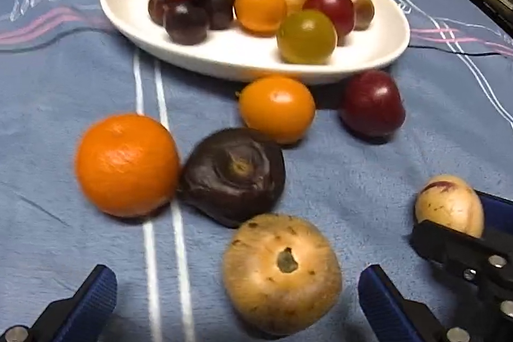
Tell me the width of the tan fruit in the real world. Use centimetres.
Approximately 4.2 centimetres
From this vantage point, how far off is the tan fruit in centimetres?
Approximately 11.0 centimetres
